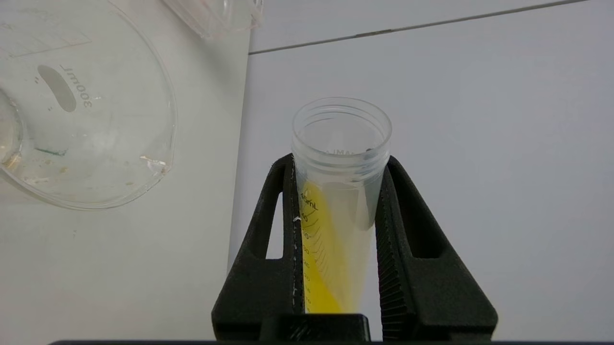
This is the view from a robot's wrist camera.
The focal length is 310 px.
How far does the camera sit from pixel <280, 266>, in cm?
Maybe 8.2 cm.
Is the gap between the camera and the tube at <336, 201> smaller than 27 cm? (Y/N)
Y
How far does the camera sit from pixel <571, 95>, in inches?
12.2 in or so.
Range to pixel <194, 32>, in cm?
Close to 32.7 cm.
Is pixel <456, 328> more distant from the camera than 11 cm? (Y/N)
N
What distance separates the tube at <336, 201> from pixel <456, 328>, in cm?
They're about 5.5 cm apart.
